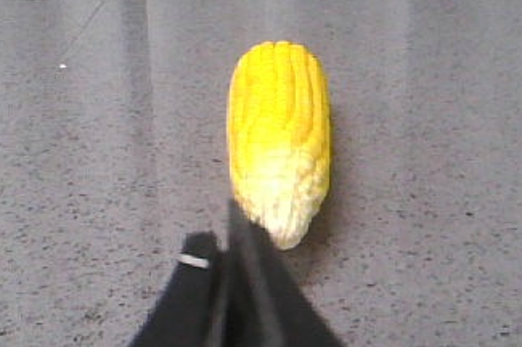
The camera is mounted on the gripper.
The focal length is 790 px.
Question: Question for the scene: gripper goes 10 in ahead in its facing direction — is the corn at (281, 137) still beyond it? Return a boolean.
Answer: False

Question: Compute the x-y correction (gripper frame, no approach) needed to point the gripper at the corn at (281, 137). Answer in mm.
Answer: Right 23 mm / down 69 mm.

